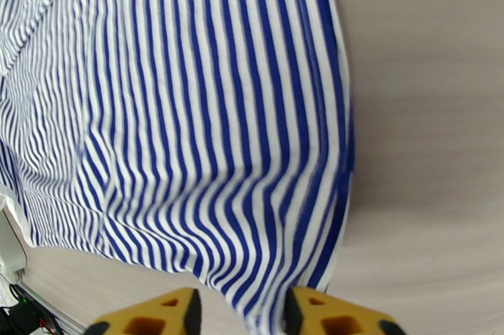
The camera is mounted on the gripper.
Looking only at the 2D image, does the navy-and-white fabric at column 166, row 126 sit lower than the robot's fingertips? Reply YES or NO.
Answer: NO
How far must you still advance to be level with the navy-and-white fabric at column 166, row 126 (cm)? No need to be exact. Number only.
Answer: 8
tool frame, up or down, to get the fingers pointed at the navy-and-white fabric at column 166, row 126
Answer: up
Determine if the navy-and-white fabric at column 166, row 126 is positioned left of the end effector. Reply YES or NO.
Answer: YES
